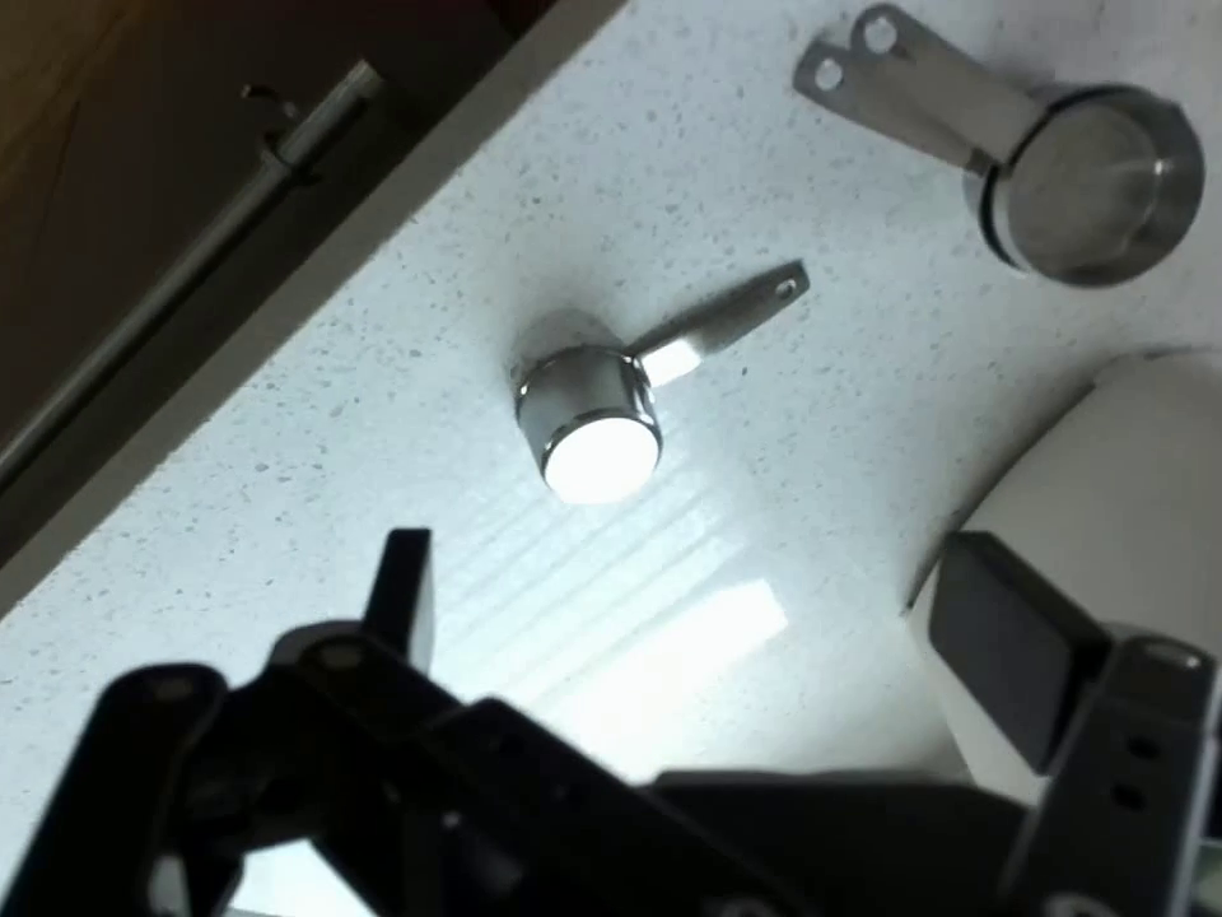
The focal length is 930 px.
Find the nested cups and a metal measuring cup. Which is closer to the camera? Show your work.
Nested cups: at (1096, 190), depth ≈ 29.4 cm
Metal measuring cup: at (579, 394), depth ≈ 33.2 cm
Depths: 29.4 < 33.2
Answer: nested cups
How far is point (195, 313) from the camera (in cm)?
39.4
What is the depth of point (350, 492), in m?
0.371
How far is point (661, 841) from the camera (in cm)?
7.6
